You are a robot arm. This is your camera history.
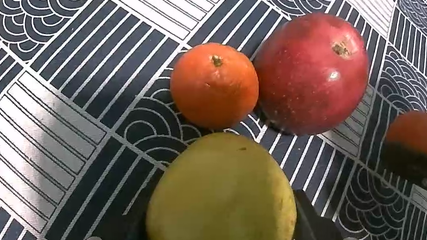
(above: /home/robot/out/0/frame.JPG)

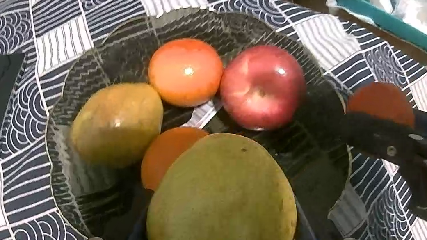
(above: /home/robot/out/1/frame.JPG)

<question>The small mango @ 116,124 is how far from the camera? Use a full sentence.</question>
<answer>From the lens, the small mango @ 116,124 is about 0.163 m away.</answer>
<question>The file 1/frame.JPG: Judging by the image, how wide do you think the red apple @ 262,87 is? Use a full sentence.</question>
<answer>Side to side, the width of the red apple @ 262,87 is about 0.066 m.</answer>
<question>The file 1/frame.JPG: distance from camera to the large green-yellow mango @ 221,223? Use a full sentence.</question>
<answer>In camera coordinates, the large green-yellow mango @ 221,223 has a depth of 0.077 m.</answer>
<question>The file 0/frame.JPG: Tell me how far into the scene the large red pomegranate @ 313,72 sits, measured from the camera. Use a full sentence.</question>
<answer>The image puts the large red pomegranate @ 313,72 at a depth of 0.116 m.</answer>
